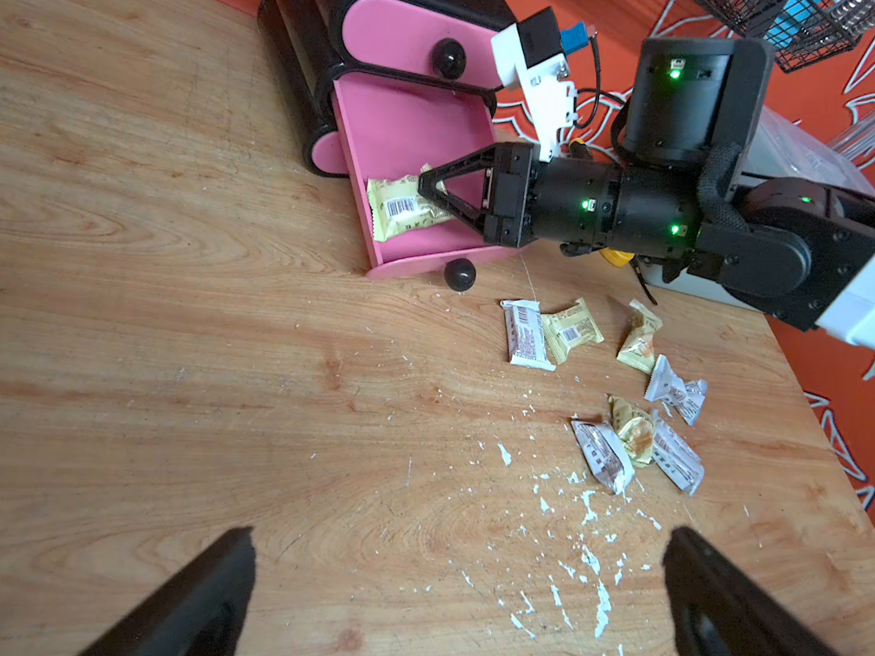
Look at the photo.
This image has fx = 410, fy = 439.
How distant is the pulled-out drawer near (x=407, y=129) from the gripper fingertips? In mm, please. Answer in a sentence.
The pulled-out drawer near (x=407, y=129) lies roughly 372 mm from the fingertips.
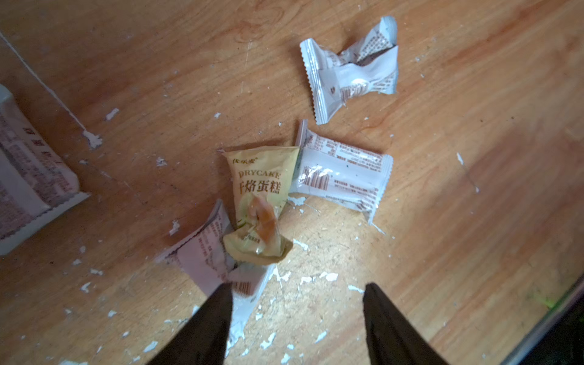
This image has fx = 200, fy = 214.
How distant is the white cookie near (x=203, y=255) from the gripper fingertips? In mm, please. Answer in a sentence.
The white cookie near (x=203, y=255) lies roughly 75 mm from the fingertips.
